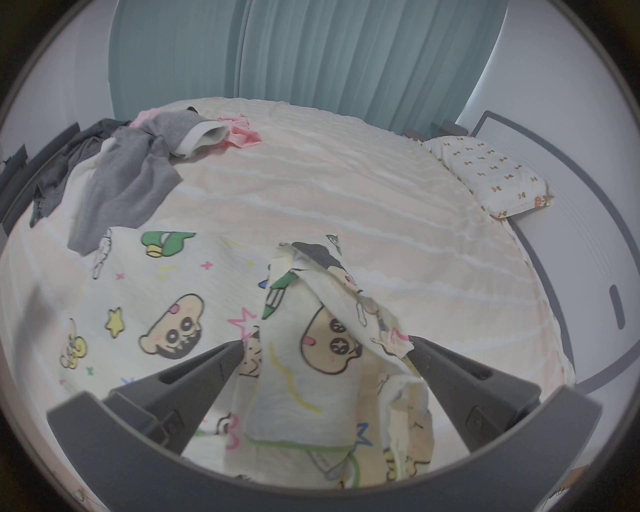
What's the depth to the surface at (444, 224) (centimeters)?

It's roughly 30.3 cm from the lens.

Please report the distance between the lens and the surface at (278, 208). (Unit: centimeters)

I'd say 21.4 cm.

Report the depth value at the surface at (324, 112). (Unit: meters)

Looks like 0.766 m.

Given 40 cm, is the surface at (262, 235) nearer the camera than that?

Yes

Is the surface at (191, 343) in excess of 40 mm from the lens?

Yes

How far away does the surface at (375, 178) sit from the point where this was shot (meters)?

0.336 m from the camera.

